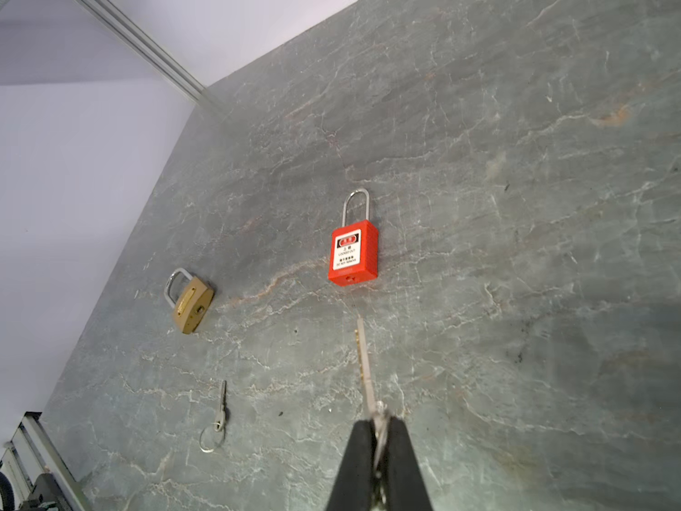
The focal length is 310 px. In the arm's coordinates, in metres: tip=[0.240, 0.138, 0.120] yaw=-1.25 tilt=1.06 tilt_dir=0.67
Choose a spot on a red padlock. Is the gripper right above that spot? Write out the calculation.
Red padlock: at (353, 256)
Where the gripper would land: (472, 437)
Error right in the picture ≈ -0.072 m
Error up in the picture ≈ 0.125 m
Picture right, in the arm's axes = (cos(yaw), sin(yaw)) = (cos(-1.25), sin(-1.25)) = (0.315, -0.949)
Picture up, in the arm's axes = (-sin(yaw), cos(yaw)) = (0.949, 0.315)
Move = error right × picture right + error up × picture up = -0.072 × (0.315, -0.949) + 0.125 × (0.949, 0.315) = (0.096, 0.108) m
New position = tip + move = (0.240, 0.138) + (0.096, 0.108) = (0.336, 0.246) m
Distance to move = √(0.096² + 0.108²) = 0.144 m
Lined up (within 0.02 m)? 0.144 ≥ 0.02, so no
